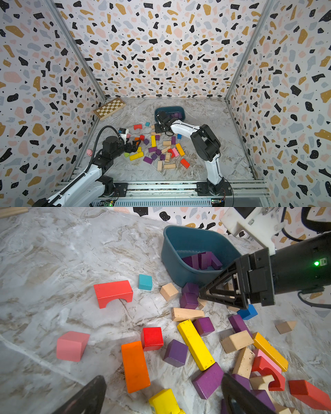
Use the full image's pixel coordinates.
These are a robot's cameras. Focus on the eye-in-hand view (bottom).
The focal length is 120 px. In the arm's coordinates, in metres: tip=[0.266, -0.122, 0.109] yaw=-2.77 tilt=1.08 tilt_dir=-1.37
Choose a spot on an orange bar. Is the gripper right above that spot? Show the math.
Orange bar: at (135, 366)
Where the gripper would land: (148, 384)
Error right in the image: about -0.018 m
Error up in the image: about 0.019 m
Image right, in the arm's axes = (cos(yaw), sin(yaw)) = (cos(-2.77), sin(-2.77)) = (-0.932, -0.363)
Image up, in the arm's axes = (-sin(yaw), cos(yaw)) = (0.363, -0.932)
Move = error right * image right + error up * image up = -0.018 * (-0.932, -0.363) + 0.019 * (0.363, -0.932) = (0.024, -0.011) m
Goal = tip + move = (0.266, -0.122) + (0.024, -0.011) = (0.290, -0.133) m
Distance to move = sqrt(0.024^2 + (-0.011)^2) = 0.026 m
Lined up (within 0.02 m)? 0.026 >= 0.02, so no
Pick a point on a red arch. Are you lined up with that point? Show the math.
Red arch: at (112, 293)
Where the gripper would land: (148, 384)
Error right in the image: about -0.071 m
Error up in the image: about 0.122 m
Image right, in the arm's axes = (cos(yaw), sin(yaw)) = (cos(-2.77), sin(-2.77)) = (-0.932, -0.363)
Image up, in the arm's axes = (-sin(yaw), cos(yaw)) = (0.363, -0.932)
Move = error right * image right + error up * image up = -0.071 * (-0.932, -0.363) + 0.122 * (0.363, -0.932) = (0.110, -0.088) m
Goal = tip + move = (0.266, -0.122) + (0.110, -0.088) = (0.376, -0.210) m
Distance to move = sqrt(0.110^2 + (-0.088)^2) = 0.141 m
Lined up (within 0.02 m)? 0.141 >= 0.02, so no
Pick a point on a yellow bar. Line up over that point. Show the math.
Yellow bar: at (195, 344)
Where the gripper would land: (148, 384)
Error right in the image: about 0.085 m
Error up in the image: about 0.061 m
Image right, in the arm's axes = (cos(yaw), sin(yaw)) = (cos(-2.77), sin(-2.77)) = (-0.932, -0.363)
Image up, in the arm's axes = (-sin(yaw), cos(yaw)) = (0.363, -0.932)
Move = error right * image right + error up * image up = 0.085 * (-0.932, -0.363) + 0.061 * (0.363, -0.932) = (-0.057, -0.088) m
Goal = tip + move = (0.266, -0.122) + (-0.057, -0.088) = (0.209, -0.210) m
Distance to move = sqrt((-0.057)^2 + (-0.088)^2) = 0.105 m
Lined up before the move (within 0.02 m)? 0.105 >= 0.02, so no
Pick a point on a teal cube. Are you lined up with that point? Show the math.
Teal cube: at (145, 282)
Where the gripper would land: (148, 384)
Error right in the image: about -0.019 m
Error up in the image: about 0.175 m
Image right, in the arm's axes = (cos(yaw), sin(yaw)) = (cos(-2.77), sin(-2.77)) = (-0.932, -0.363)
Image up, in the arm's axes = (-sin(yaw), cos(yaw)) = (0.363, -0.932)
Move = error right * image right + error up * image up = -0.019 * (-0.932, -0.363) + 0.175 * (0.363, -0.932) = (0.081, -0.156) m
Goal = tip + move = (0.266, -0.122) + (0.081, -0.156) = (0.347, -0.278) m
Distance to move = sqrt(0.081^2 + (-0.156)^2) = 0.176 m
Lined up (within 0.02 m)? 0.176 >= 0.02, so no
